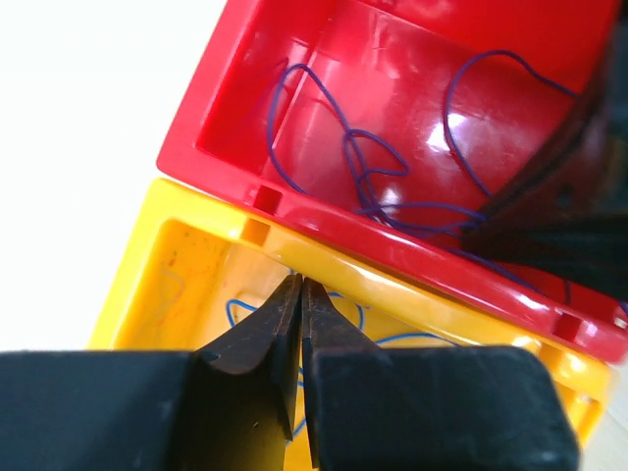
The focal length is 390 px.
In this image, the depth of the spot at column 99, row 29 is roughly 7.4 in.
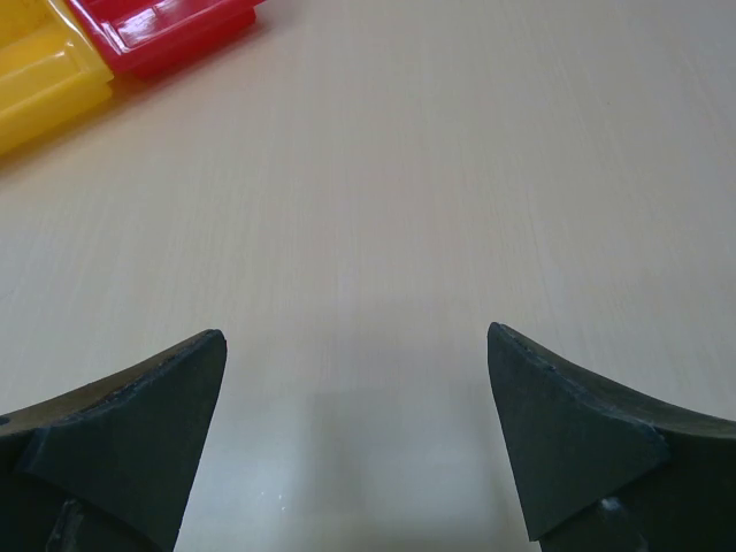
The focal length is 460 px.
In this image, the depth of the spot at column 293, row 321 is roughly 8.5 in.
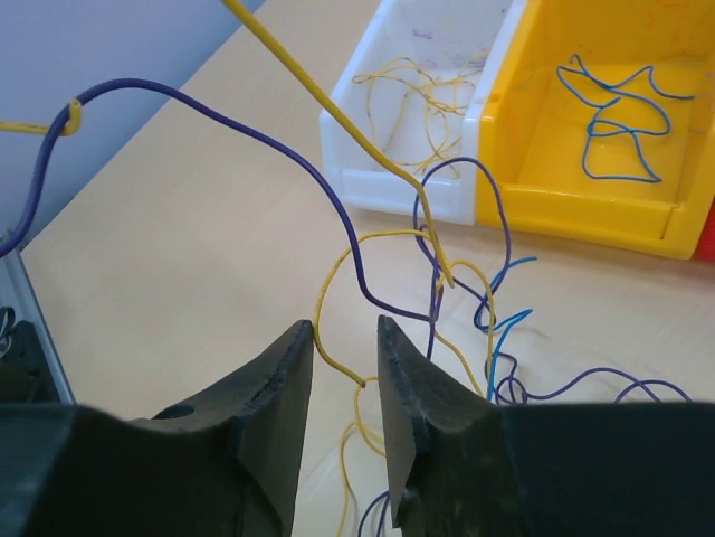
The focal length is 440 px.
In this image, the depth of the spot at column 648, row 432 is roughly 1.3 in.
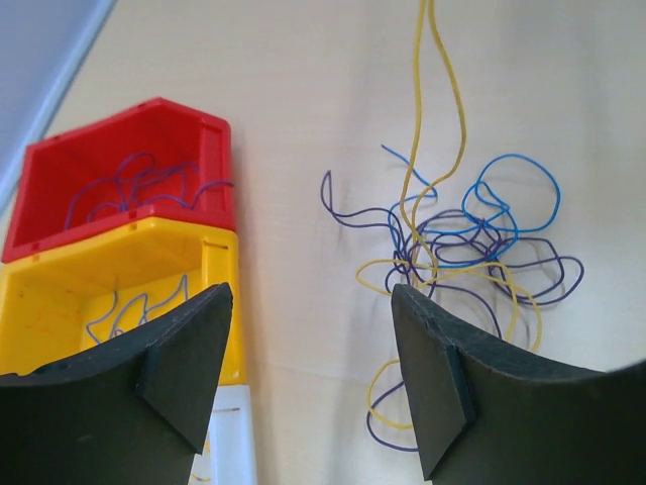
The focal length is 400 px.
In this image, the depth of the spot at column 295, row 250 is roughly 13.2 in.
